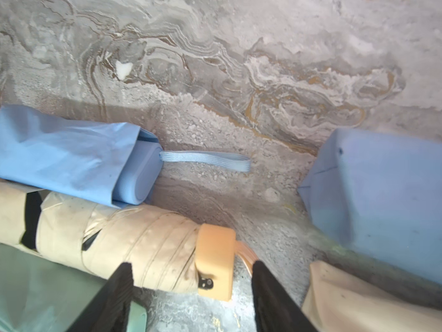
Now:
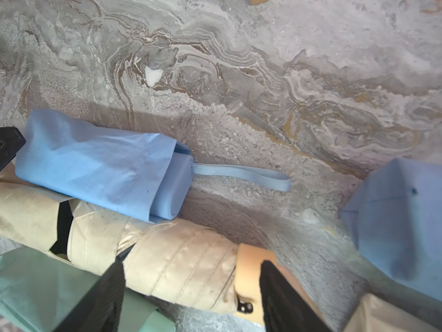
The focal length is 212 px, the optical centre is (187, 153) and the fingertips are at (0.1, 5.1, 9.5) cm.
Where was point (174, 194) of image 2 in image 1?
[138, 179]
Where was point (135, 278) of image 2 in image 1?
[101, 264]
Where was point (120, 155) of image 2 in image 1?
[86, 144]
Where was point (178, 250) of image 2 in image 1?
[142, 233]
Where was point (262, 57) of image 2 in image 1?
[223, 46]
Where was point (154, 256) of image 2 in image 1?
[119, 240]
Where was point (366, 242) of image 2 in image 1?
[316, 213]
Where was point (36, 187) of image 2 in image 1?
[6, 182]
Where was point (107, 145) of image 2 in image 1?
[74, 135]
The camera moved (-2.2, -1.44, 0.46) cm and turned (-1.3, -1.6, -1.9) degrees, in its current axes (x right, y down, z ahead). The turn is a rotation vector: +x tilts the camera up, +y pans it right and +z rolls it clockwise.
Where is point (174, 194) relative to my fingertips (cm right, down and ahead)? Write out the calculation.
Match in image 1: (138, 179)
Lens distortion: small
Corrected for the turn = (138, 179) rotated by (1.3, 1.6, 1.9) degrees = (144, 172)
Disparity in x = 144 − 174 = -30 px
Pixels from centre = 144 − 187 = -43 px
Depth = (focal length × move right − pixels from centre × move ahead) / disparity = (212 × (-2.2) − (-43) × 0.46) / (-30) = (-466.4 − (-19.78)) / (-30) = -446.62 / (-30) = 14.9 cm
Right of the camera ≈ -0.9 cm
Down from the camera ≈ 2.7 cm
From the fingertips = (right, down, depth) − fingertips = (-0.9, 2.7, 14.9) − (0.1, 5.1, 9.5) = (-1.0, -2.4, 5.4) cm
Between the fingers? no
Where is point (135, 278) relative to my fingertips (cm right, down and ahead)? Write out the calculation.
Match in image 1: (101, 264)
Lens distortion: small
Corrected for the turn = (101, 264) rotated by (1.3, 1.6, 1.9) degrees = (105, 254)
Disparity in x = 105 − 135 = -30 px
Pixels from centre = 105 − 187 = -82 px
Depth = (focal length × move right − pixels from centre × move ahead) / disparity = (212 × (-2.2) − (-82) × 0.46) / (-30) = (-466.4 − (-37.72)) / (-30) = -428.68 / (-30) = 14.3 cm
Right of the camera ≈ -3.5 cm
Down from the camera ≈ 7.9 cm
From the fingertips = (right, down, depth) − fingertips = (-3.5, 7.9, 14.3) − (0.1, 5.1, 9.5) = (-3.6, 2.8, 4.8) cm
Between the fingers? no
